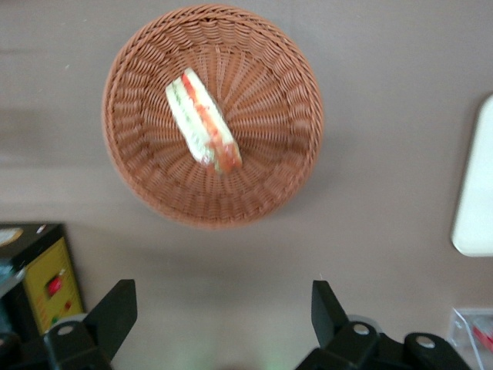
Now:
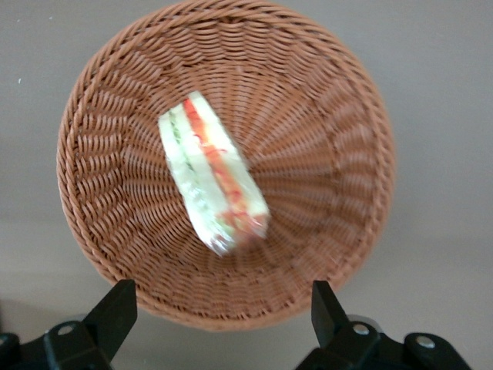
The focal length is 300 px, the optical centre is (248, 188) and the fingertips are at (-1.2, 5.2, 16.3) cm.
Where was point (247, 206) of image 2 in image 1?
[222, 138]
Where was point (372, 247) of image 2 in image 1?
[311, 167]
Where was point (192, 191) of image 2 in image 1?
[190, 132]
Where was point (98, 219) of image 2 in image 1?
[131, 158]
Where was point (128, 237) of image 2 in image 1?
[151, 170]
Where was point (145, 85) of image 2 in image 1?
[155, 65]
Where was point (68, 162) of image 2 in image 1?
[109, 121]
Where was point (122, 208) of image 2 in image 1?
[145, 151]
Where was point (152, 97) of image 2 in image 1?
[159, 73]
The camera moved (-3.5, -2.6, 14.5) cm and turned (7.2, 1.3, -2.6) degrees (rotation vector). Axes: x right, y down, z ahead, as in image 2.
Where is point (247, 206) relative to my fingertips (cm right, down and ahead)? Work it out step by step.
In image 1: (222, 138)
Lens distortion: small
With the camera's turn undone = (222, 138) rotated by (-7.2, -1.3, 2.6) degrees = (217, 175)
Shift in y = 175 − 206 = -31 px
Pixels from centre = 175 − 188 = -13 px
Depth = (focal length × move down − pixels from centre × move ahead) ÷ shift = (300 × (-2.6) − (-13) × 14.5) ÷ (-31) = (-780 − (-188.5)) ÷ (-31) = -591.5 ÷ (-31) = 19.1 cm
Right of the camera = (x − centre x) × depth ÷ focal length = (247 − 248) × 19.1 ÷ 300 = -0.1 cm
Down from the camera = (y − centre y) × depth ÷ focal length = (206 − 188) × 19.1 ÷ 300 = 1.1 cm
Offset = (right, down, depth) − fingertips = (-0.1, 1.1, 19.1) − (-1.2, 5.2, 16.3) = (1.1, -4.1, 2.8) cm
Between the fingers? no
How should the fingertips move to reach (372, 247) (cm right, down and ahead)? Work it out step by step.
In image 1: (311, 167)
Lens distortion: small
With the camera's turn undone = (311, 167) rotated by (-7.2, -1.3, 2.6) degrees = (304, 207)
Shift in x = 304 − 372 = -68 px
Pixels from centre = 304 − 248 = 56 px
Depth = (focal length × move right − pixels from centre × move ahead) ÷ shift = (300 × (-3.5) − 56 × 14.5) ÷ (-68) = (-1050 − 812) ÷ (-68) = -1862 ÷ (-68) = 27.4 cm
Right of the camera = (x − centre x) × depth ÷ focal length = (372 − 248) × 27.4 ÷ 300 = 11.3 cm
Down from the camera = (y − centre y) × depth ÷ focal length = (247 − 188) × 27.4 ÷ 300 = 5.4 cm
Offset = (right, down, depth) − fingertips = (11.3, 5.4, 27.4) − (-1.2, 5.2, 16.3) = (12.5, 0.2, 11.1) cm
Between the fingers? no
